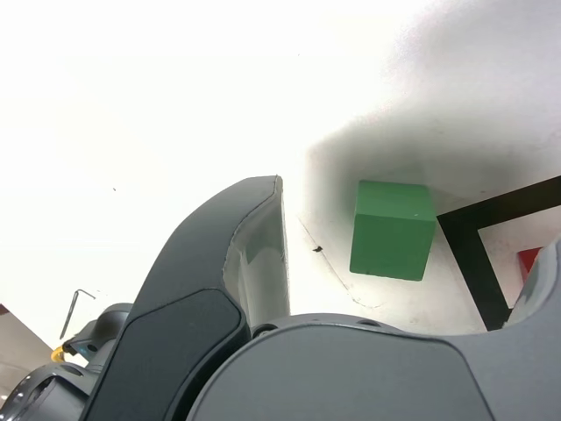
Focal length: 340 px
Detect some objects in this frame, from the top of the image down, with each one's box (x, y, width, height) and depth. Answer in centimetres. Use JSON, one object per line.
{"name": "green cube", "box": [350, 181, 87, 100], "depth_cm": 17.4}
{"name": "red block", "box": [517, 247, 26, 35], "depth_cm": 20.2}

